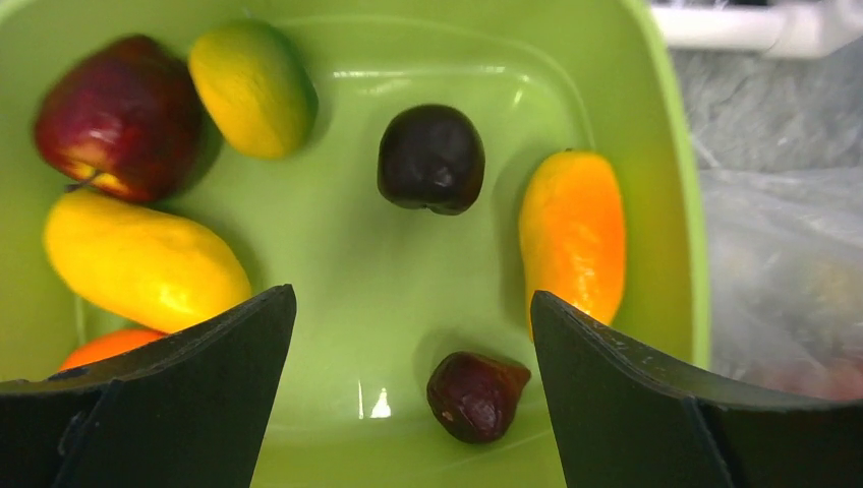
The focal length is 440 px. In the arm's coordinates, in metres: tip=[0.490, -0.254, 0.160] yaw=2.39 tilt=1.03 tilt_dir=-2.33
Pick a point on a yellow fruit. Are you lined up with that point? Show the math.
Yellow fruit: pixel (145, 263)
Going straight down, the gripper lands at: (418, 304)
Error right in the image ≈ -0.142 m
Error up in the image ≈ 0.018 m
Image right, in the arm's axes = (cos(yaw), sin(yaw)) = (cos(2.39), sin(2.39)) = (-0.731, 0.683)
Image up, in the arm's axes = (-sin(yaw), cos(yaw)) = (-0.683, -0.731)
Move = error right × image right + error up × image up = -0.142 × (-0.731, 0.683) + 0.018 × (-0.683, -0.731) = (0.092, -0.110) m
Goal = tip + move = (0.490, -0.254) + (0.092, -0.110) = (0.582, -0.364) m
Distance to move = √(0.092² + (-0.110)²) = 0.143 m
Lined up (within 0.02 m)? 0.143 ≥ 0.02, so no
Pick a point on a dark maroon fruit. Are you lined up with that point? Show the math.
Dark maroon fruit: pixel (477, 383)
Going straight down, the gripper lands at: (418, 304)
Error right in the image ≈ 0.033 m
Error up in the image ≈ -0.043 m
Image right, in the arm's axes = (cos(yaw), sin(yaw)) = (cos(2.39), sin(2.39)) = (-0.731, 0.683)
Image up, in the arm's axes = (-sin(yaw), cos(yaw)) = (-0.683, -0.731)
Move = error right × image right + error up × image up = 0.033 × (-0.731, 0.683) + (-0.043) × (-0.683, -0.731) = (0.005, 0.054) m
Goal = tip + move = (0.490, -0.254) + (0.005, 0.054) = (0.495, -0.200) m
Distance to move = √(0.005² + 0.054²) = 0.054 m
Lined up (within 0.02 m)? 0.054 ≥ 0.02, so no
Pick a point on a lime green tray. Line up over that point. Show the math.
Lime green tray: pixel (553, 66)
Going straight down, the gripper lands at: (418, 304)
Error right in the image ≈ 0.084 m
Error up in the image ≈ 0.152 m
Image right, in the arm's axes = (cos(yaw), sin(yaw)) = (cos(2.39), sin(2.39)) = (-0.731, 0.683)
Image up, in the arm's axes = (-sin(yaw), cos(yaw)) = (-0.683, -0.731)
Move = error right × image right + error up × image up = 0.084 × (-0.731, 0.683) + 0.152 × (-0.683, -0.731) = (-0.165, -0.054) m
Goal = tip + move = (0.490, -0.254) + (-0.165, -0.054) = (0.325, -0.308) m
Distance to move = √((-0.165)² + (-0.054)²) = 0.174 m
Lined up already (within 0.02 m)? 0.174 ≥ 0.02, so no
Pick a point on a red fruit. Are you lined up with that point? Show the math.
Red fruit: pixel (118, 127)
Going straight down, the gripper lands at: (418, 304)
Error right in the image ≈ -0.151 m
Error up in the image ≈ 0.084 m
Image right, in the arm's axes = (cos(yaw), sin(yaw)) = (cos(2.39), sin(2.39)) = (-0.731, 0.683)
Image up, in the arm's axes = (-sin(yaw), cos(yaw)) = (-0.683, -0.731)
Move = error right × image right + error up × image up = -0.151 × (-0.731, 0.683) + 0.084 × (-0.683, -0.731) = (0.053, -0.165) m
Goal = tip + move = (0.490, -0.254) + (0.053, -0.165) = (0.543, -0.419) m
Distance to move = √(0.053² + (-0.165)²) = 0.173 m
Lined up (within 0.02 m)? 0.173 ≥ 0.02, so no
